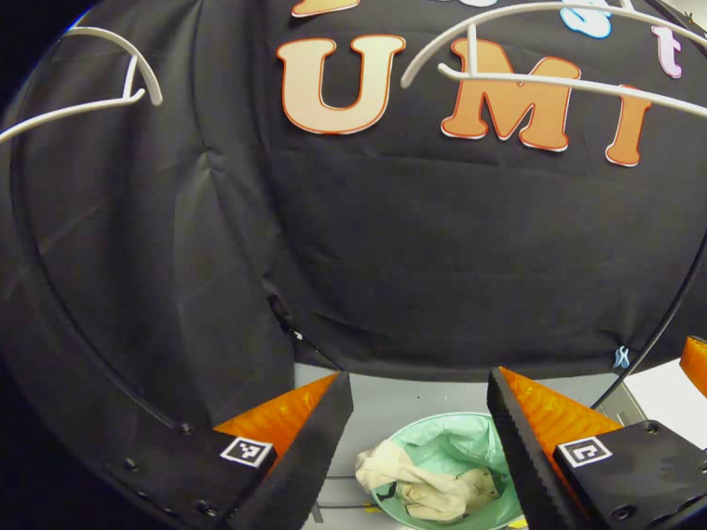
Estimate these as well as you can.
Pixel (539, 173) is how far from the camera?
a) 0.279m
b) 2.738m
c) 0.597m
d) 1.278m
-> c
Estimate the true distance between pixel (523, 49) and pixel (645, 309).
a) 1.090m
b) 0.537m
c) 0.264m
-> a
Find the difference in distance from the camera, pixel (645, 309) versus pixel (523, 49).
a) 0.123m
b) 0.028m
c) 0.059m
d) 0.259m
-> d
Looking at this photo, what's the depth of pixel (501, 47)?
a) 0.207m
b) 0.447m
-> b
